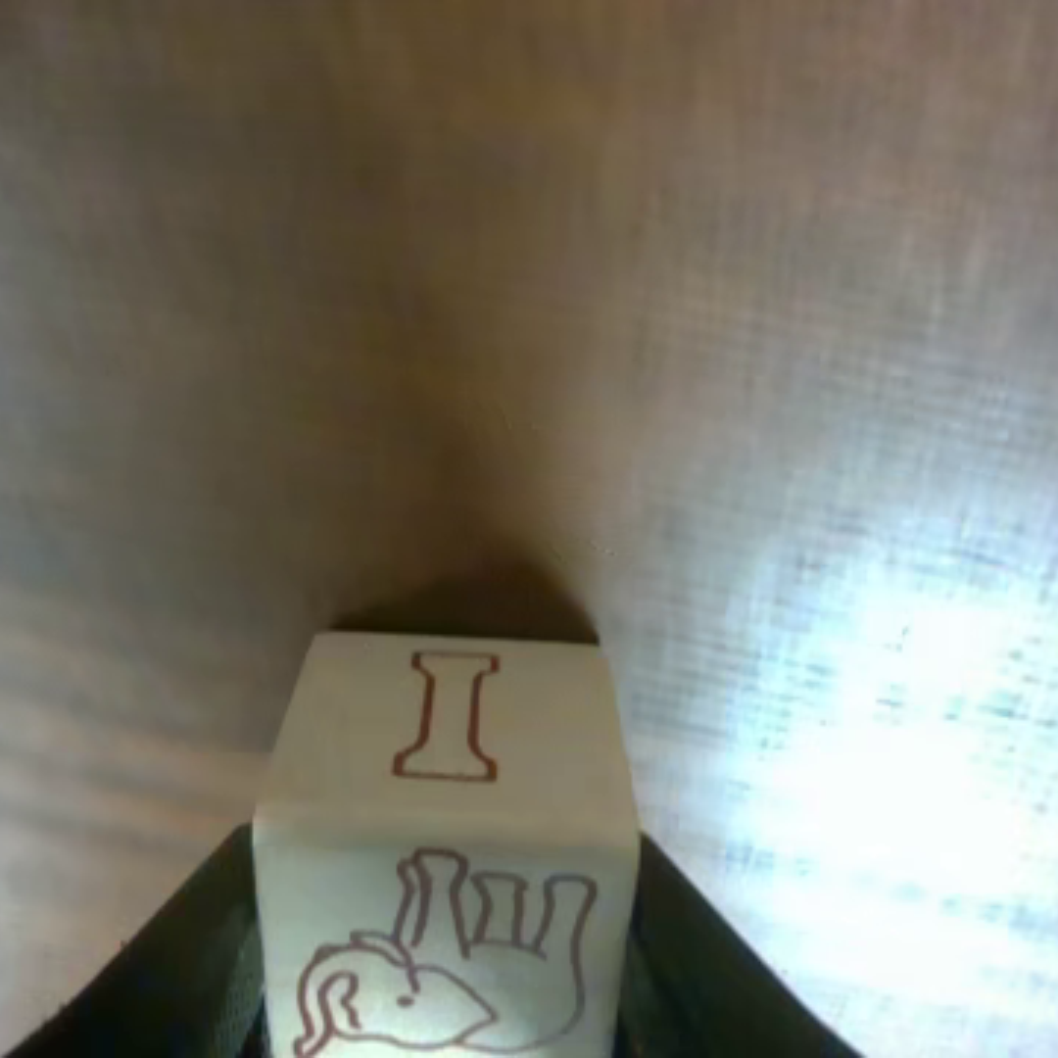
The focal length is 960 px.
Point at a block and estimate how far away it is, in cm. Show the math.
Position in the image: (448, 821)
Edge pixels: (254, 846), (636, 846)
Apparent size = 636 - 254 = 382 px
Physical size ≈ 3.1 cm
Depth = focal length * physical size / apparent size = 960 * 3.1 / 382 = 7.8 cm
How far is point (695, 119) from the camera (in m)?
0.077
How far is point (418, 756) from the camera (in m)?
0.084
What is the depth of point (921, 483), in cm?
9.0
